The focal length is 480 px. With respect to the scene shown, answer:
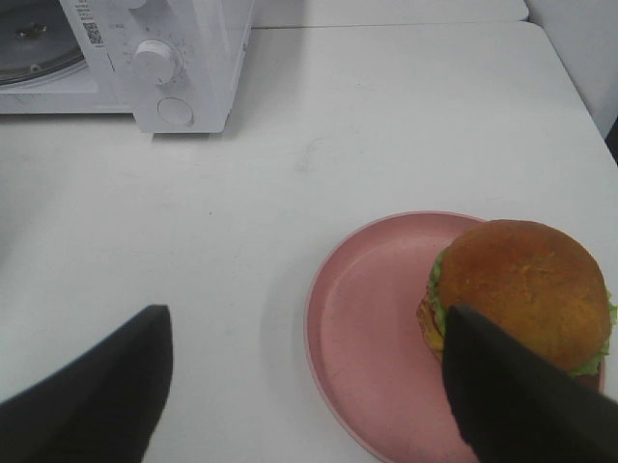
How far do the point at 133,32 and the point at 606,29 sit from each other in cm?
48.2

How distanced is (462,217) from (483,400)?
33.1 centimetres

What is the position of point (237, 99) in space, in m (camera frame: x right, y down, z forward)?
(-0.087, -0.138, 0.587)

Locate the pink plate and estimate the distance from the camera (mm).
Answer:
(361, 339), 369 mm

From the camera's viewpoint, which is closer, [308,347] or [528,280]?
[528,280]

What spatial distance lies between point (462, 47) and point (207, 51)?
35.6cm

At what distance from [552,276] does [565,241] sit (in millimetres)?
28

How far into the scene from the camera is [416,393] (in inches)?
13.39

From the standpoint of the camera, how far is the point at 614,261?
1.343 feet

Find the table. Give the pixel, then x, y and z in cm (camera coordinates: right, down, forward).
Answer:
(385, 116), at (8.8, -11.1, 55.3)

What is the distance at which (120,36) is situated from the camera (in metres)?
0.439

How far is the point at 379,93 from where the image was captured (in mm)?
584

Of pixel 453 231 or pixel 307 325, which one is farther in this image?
pixel 453 231

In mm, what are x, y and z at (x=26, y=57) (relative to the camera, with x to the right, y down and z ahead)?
(-329, -182, 568)

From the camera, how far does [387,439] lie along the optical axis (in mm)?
321

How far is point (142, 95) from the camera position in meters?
0.488

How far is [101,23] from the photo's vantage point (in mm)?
431

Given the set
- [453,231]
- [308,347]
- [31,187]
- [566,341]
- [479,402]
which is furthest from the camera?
[31,187]

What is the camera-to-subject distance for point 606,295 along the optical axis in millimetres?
275
